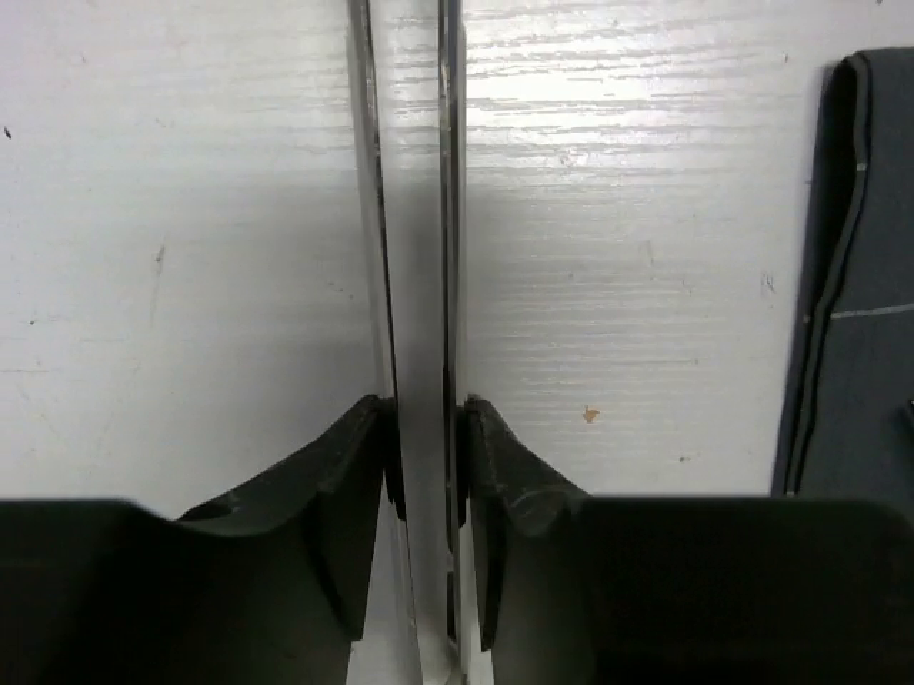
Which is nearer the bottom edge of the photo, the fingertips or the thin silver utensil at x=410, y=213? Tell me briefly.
The fingertips are nearer the bottom of the photo than the thin silver utensil at x=410, y=213.
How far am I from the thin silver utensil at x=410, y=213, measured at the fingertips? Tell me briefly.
About 5.1 cm straight-line.
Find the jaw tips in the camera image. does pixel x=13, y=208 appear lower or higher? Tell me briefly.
In the camera image, pixel x=13, y=208 appears higher than the jaw tips.
